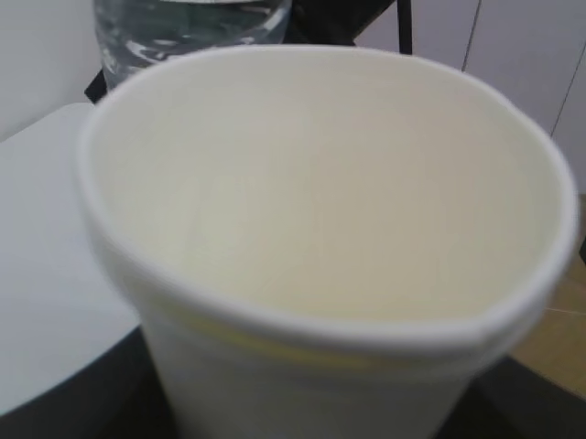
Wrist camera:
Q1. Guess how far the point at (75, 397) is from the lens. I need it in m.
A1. 0.064

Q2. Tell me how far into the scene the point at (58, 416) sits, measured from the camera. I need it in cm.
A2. 6.0

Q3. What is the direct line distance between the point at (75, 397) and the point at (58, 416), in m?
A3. 0.004

